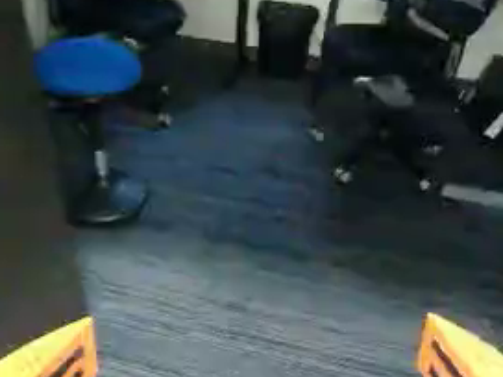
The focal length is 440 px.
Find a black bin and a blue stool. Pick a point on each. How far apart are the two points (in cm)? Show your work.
Black bin: at (285, 23), depth ~ 274.2 cm
Blue stool: at (84, 71), depth ~ 129.7 cm
Difference in the image plane ~ 107.8 cm
Depth difference = 274.2 - 129.7 = 144.5 cm
Straight-line distance = sqrt(difference in the image plane**2 + depth difference**2) = sqrt(107.8**2 + 144.5**2) = 180.3 cm
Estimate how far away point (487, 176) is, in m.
2.12
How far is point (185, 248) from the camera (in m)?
1.56
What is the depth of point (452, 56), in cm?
162.9
